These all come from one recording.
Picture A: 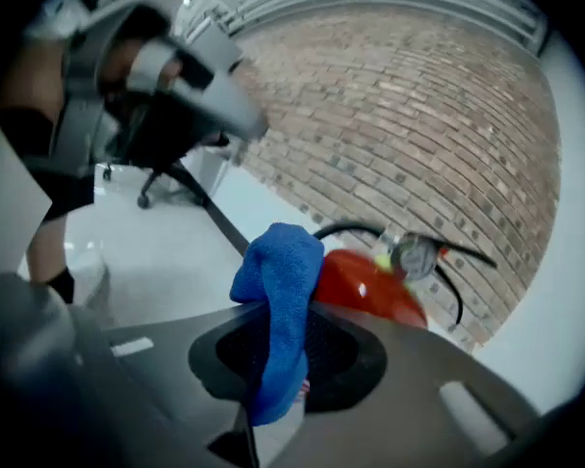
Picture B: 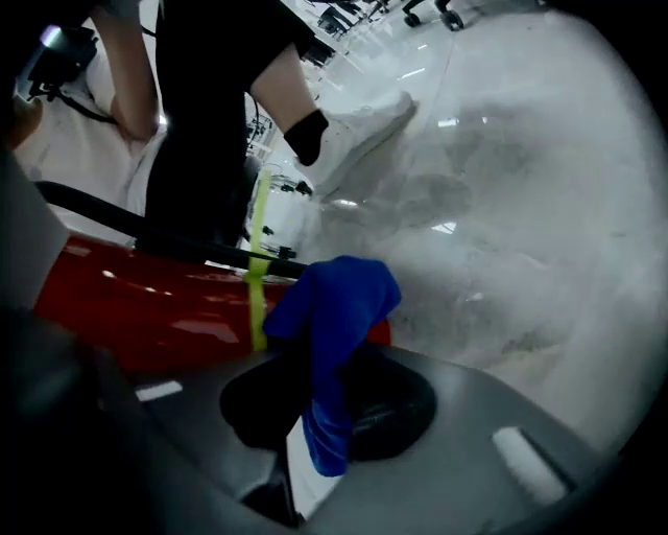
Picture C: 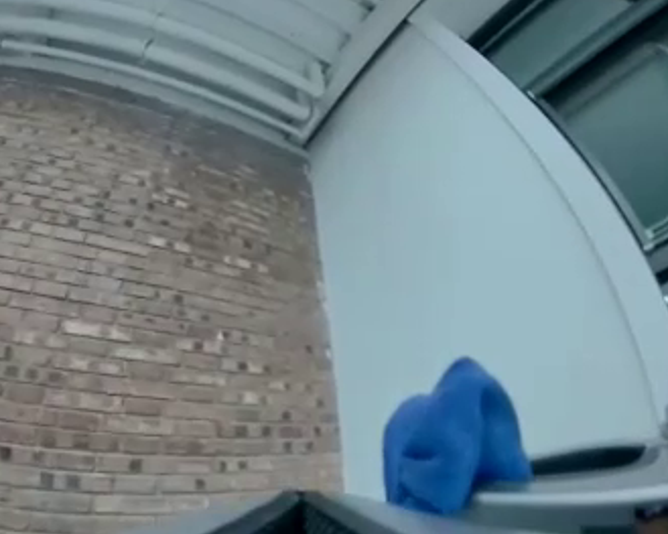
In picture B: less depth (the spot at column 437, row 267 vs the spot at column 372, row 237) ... spot at column 437, row 267
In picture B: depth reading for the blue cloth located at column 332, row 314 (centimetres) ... 8.8
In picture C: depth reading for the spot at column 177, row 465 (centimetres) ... 68.0
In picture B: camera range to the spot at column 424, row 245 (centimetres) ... 15.0
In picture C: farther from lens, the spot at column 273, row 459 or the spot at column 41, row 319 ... spot at column 273, row 459
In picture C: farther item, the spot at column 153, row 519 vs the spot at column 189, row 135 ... spot at column 189, row 135
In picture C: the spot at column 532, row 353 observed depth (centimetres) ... 72.9
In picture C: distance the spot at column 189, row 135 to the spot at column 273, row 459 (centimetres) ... 156.0
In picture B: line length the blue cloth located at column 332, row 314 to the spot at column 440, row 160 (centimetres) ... 20.2
